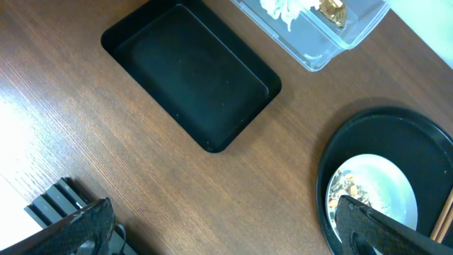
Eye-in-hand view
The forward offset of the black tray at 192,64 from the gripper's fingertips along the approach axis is 0.365 metres.
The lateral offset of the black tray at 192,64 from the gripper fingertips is 0.064 metres left.
